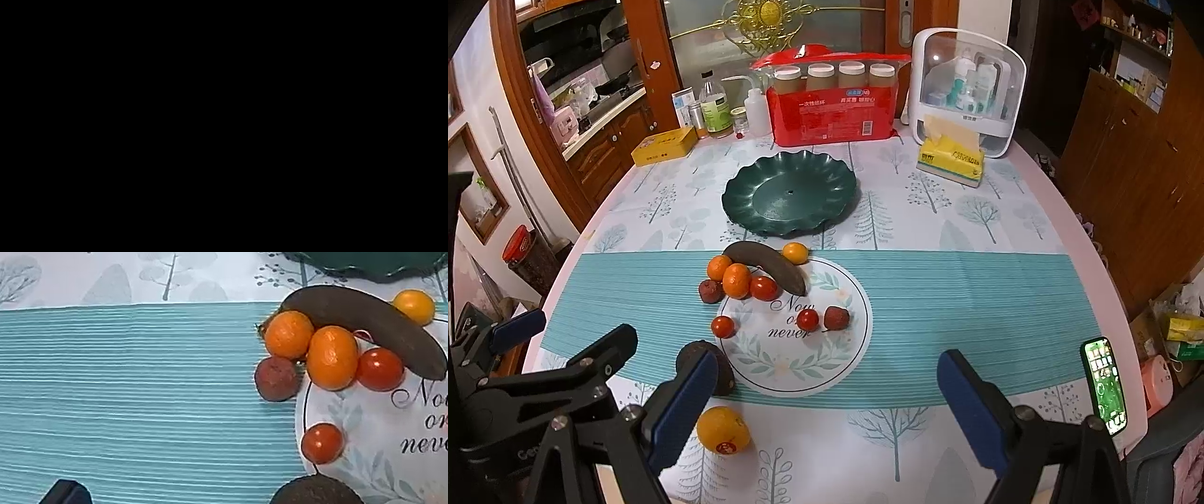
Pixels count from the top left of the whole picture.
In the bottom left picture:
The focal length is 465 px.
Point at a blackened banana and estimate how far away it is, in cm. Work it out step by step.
Location: (369, 329)
Opposite edges: (292, 292), (446, 357)
Apparent size = sqrt((446 - 292)^2 + (357 - 292)^2) = 167 px
Real size: about 13.5 cm
Depth = focal length * real size / apparent size = 465 * 13.5 / 167 = 37.6 cm
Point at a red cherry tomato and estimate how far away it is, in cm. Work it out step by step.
Location: (380, 367)
Opposite edges: (357, 367), (404, 373)
Apparent size = sqrt((404 - 357)^2 + (373 - 367)^2) = 47 px
Real size: about 3.6 cm
Depth = focal length * real size / apparent size = 465 * 3.6 / 47 = 35.6 cm
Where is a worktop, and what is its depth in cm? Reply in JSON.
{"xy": [102, 386], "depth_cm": 36.3}
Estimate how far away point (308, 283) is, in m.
0.420
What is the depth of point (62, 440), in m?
0.337
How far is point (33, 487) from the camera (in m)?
0.313
